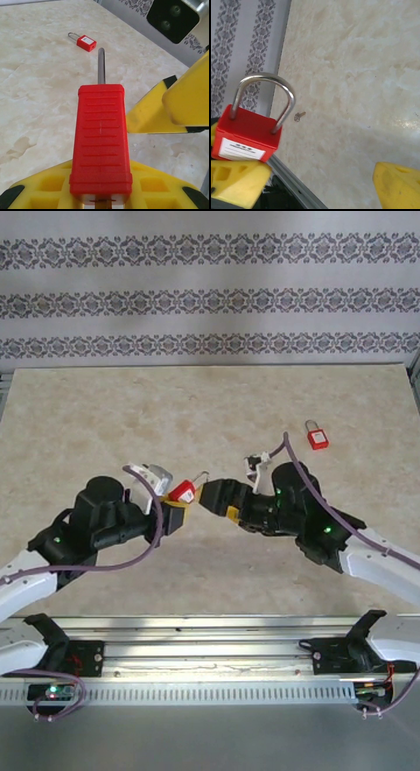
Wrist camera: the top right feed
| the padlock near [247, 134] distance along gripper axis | 15 mm |
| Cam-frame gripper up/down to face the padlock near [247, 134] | up |
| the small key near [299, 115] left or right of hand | right |
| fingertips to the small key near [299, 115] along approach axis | 349 mm |
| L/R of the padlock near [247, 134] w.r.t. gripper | left |
